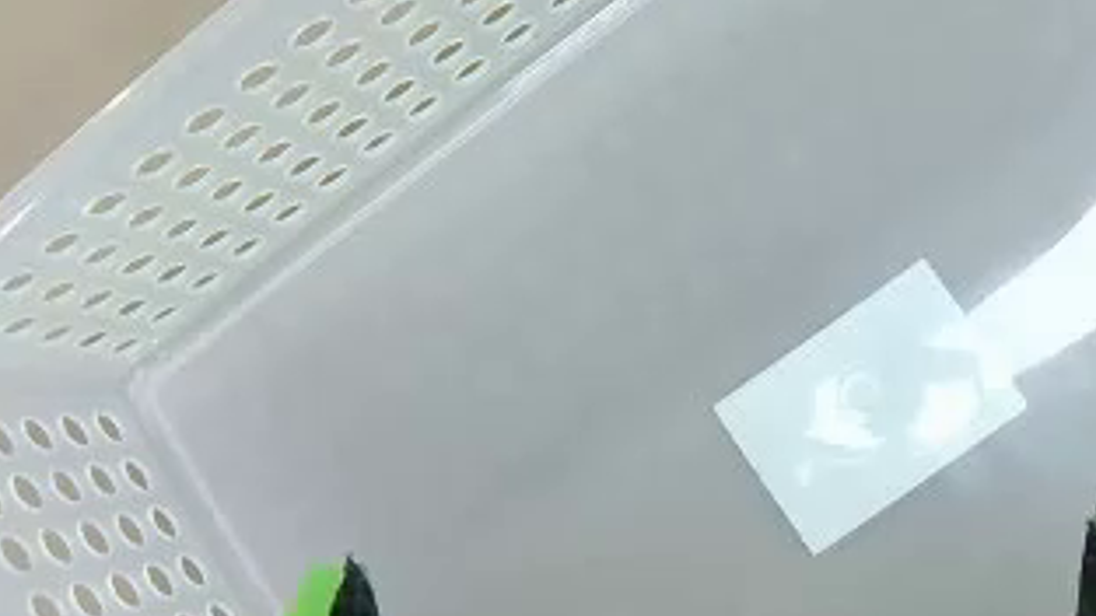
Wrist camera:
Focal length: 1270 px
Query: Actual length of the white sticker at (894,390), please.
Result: 0.049 meters.
